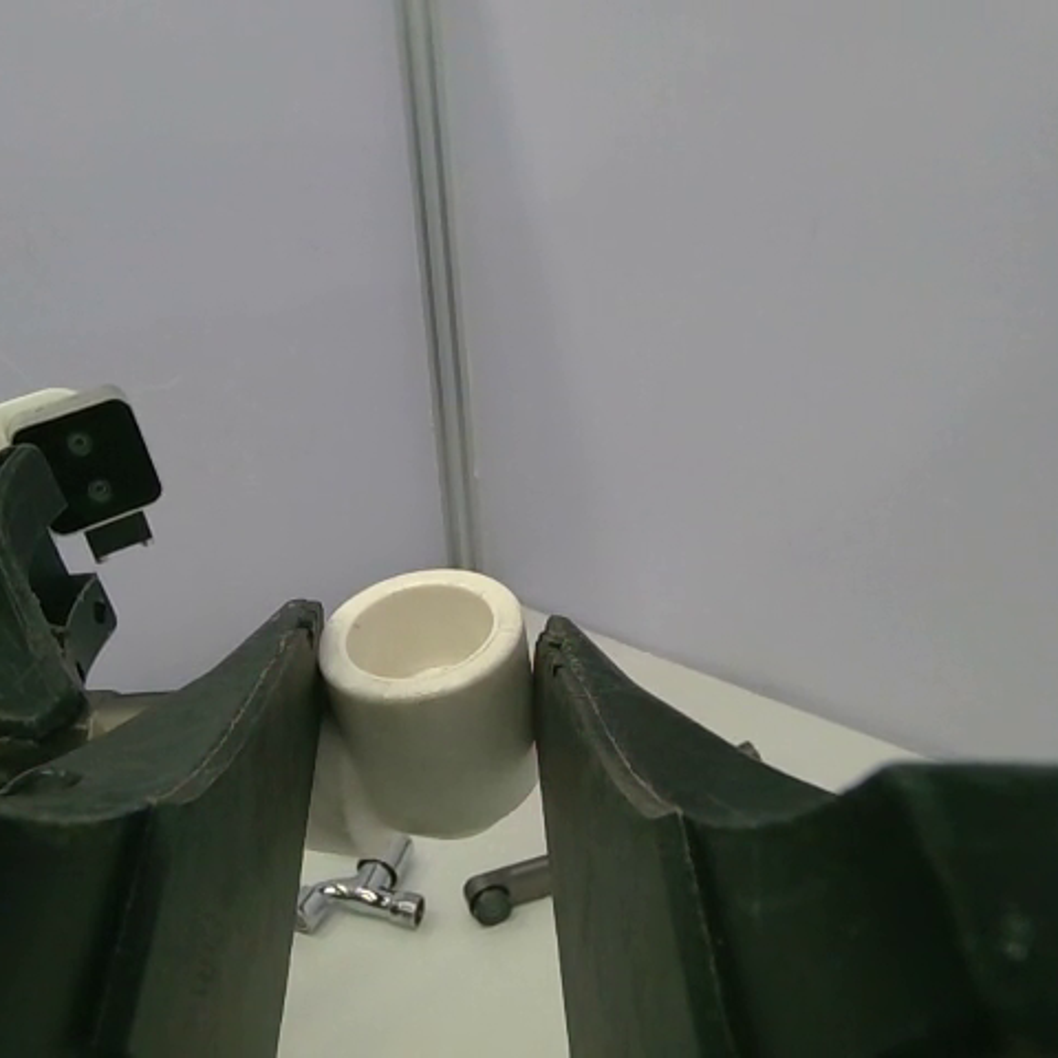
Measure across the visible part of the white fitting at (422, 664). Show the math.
Actual span: about 4.2 cm
Edges: (422, 571), (422, 834)
Span in the image = 834 - 571 = 263 px
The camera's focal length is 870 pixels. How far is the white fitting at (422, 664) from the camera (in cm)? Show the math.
Depth = focal length * actual span / span in the image = 870 * 4.2 / 263 = 13.9 cm
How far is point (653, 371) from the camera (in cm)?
72.7
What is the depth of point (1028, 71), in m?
0.474
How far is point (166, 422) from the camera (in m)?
0.750
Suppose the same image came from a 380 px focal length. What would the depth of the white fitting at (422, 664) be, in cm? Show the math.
Depth = focal length * actual span / span in the image = 380 * 4.2 / 263 = 6.1 cm
